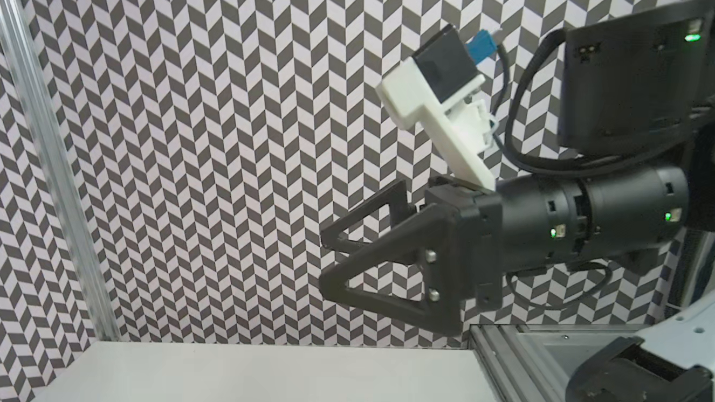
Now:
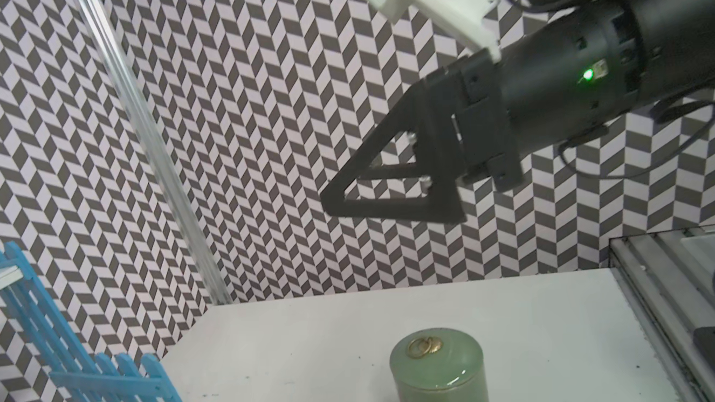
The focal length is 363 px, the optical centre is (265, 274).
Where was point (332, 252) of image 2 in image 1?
[242, 300]
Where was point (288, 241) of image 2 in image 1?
[198, 282]
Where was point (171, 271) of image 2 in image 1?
[51, 297]
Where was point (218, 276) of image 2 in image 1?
[107, 306]
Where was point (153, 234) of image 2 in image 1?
[34, 251]
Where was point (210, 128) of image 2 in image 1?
[128, 149]
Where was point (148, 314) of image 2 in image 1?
[14, 349]
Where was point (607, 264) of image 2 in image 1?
[467, 344]
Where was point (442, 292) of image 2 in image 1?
[343, 355]
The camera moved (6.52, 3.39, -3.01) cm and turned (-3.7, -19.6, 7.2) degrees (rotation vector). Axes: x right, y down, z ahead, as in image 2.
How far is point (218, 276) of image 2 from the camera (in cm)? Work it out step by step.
Same point in image 1: (107, 306)
Lens distortion: small
With the camera's turn undone = (107, 306) rotated by (3.7, 19.6, -7.2) degrees = (244, 291)
Shift in x = 244 − 218 = 26 px
Pixels from centre = 244 − 265 = -21 px
Depth = (focal length × move right − pixels from centre × move ahead) ÷ shift = (363 × 6.52 − (-21) × (-3.01)) ÷ 26 = (2366.76 − 63.21) ÷ 26 = 2303.55 ÷ 26 = 88.6 cm
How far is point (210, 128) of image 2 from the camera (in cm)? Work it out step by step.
Same point in image 1: (128, 149)
Lens distortion: small, but non-square pixels can throw off triangulation
Depth ≈ 70.9 cm
